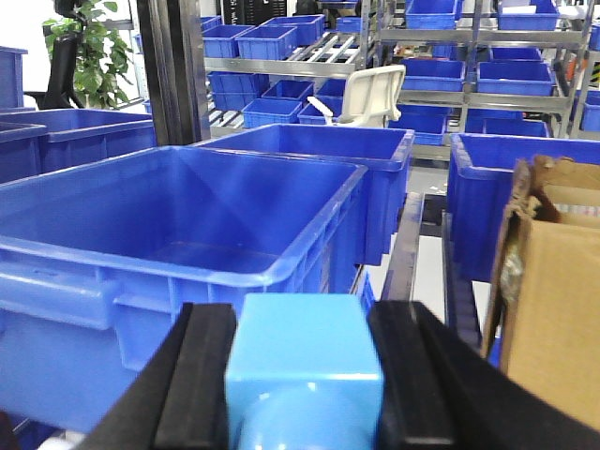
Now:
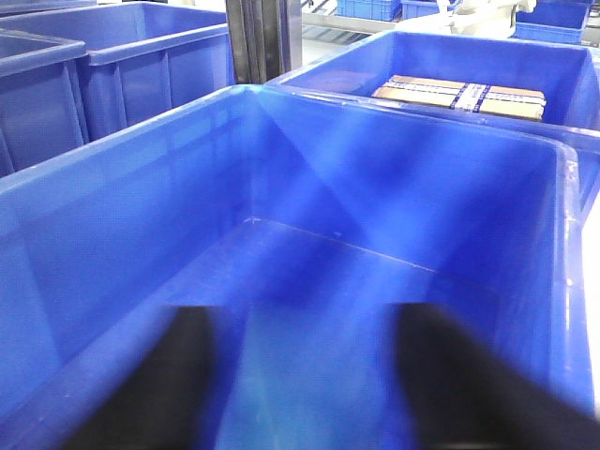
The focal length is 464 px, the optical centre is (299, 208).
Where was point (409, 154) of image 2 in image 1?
[279, 181]
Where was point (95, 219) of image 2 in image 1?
[73, 214]
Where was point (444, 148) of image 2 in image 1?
[299, 175]
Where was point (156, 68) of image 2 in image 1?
[96, 149]
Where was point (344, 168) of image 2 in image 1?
[240, 196]
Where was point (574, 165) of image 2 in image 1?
[364, 171]
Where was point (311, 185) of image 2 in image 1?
[218, 211]
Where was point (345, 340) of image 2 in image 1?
hidden
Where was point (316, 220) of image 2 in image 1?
[223, 237]
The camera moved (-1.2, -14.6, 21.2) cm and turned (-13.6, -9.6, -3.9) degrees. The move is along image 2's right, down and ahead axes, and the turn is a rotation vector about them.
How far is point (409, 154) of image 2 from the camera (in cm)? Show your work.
Match in image 1: (279, 181)
Lens distortion: small
Without the rotation = (279, 181) rotated by (13.6, 9.6, 3.9) degrees = (364, 67)
Parallax in y = 67 - 154 = -87 px
Pixels from centre = 67 - 208 = -141 px
Depth = (focal length * move down - pixels from centre * move ahead) / parallax = (464 * (-14.6) - (-141) * 21.2) / (-87) = (-6774.4 - (-2989.2)) / (-87) = -3785.2 / (-87) = 43.5 cm
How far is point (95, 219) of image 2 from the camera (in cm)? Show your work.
Match in image 1: (73, 214)
Lens distortion: small
Without the rotation = (73, 214) rotated by (13.6, 9.6, 3.9) degrees = (162, 93)
Parallax in y = 93 - 219 = -126 px
Pixels from centre = 93 - 208 = -115 px
Depth = (focal length * move down - pixels from centre * move ahead) / parallax = (464 * (-14.6) - (-115) * 21.2) / (-126) = (-6774.4 - (-2438)) / (-126) = -4336.4 / (-126) = 34.4 cm
